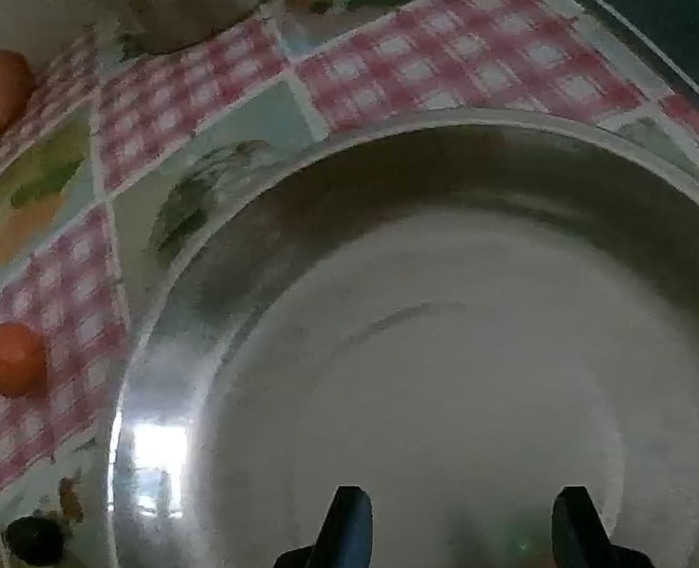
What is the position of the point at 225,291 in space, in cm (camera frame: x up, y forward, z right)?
(-0.2, 21.3, -4.7)

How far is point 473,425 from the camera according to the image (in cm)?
17.5

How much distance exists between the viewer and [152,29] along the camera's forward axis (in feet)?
1.083

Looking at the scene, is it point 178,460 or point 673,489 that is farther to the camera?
point 178,460

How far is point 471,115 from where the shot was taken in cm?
18.9

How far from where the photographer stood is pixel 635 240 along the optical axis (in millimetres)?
168

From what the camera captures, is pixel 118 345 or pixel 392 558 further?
pixel 118 345

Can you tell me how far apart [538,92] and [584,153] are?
6.5cm

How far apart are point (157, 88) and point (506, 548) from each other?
31.4 cm

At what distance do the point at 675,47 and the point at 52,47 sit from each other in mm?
482

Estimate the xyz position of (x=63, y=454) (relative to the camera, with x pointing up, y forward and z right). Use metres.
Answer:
(-0.073, 0.236, -0.138)

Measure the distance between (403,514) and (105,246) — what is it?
0.205m

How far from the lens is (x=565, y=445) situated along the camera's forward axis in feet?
0.528

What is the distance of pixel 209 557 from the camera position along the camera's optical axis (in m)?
0.184

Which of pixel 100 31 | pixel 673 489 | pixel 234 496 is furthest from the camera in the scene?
pixel 100 31

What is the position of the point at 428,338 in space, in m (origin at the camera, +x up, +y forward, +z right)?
(-0.019, 0.193, 0.027)

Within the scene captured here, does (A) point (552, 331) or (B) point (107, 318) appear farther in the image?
(B) point (107, 318)

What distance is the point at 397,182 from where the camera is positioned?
0.205 metres

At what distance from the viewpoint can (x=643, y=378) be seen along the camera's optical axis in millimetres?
158

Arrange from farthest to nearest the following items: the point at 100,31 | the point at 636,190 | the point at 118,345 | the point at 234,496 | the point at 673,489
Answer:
1. the point at 100,31
2. the point at 118,345
3. the point at 234,496
4. the point at 636,190
5. the point at 673,489

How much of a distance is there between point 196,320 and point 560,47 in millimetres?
192

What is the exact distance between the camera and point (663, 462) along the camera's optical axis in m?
0.145

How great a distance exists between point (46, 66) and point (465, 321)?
0.450 meters
